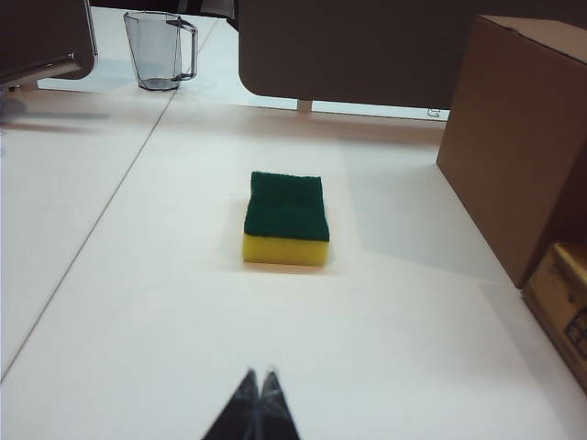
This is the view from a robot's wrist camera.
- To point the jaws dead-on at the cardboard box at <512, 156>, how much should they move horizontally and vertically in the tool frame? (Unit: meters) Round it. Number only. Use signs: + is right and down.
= 0.19, 0.05
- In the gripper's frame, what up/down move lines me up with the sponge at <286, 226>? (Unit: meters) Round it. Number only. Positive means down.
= 0.09
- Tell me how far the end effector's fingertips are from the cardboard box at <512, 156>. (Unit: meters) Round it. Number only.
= 0.34
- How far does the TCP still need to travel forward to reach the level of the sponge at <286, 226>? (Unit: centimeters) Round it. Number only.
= 23
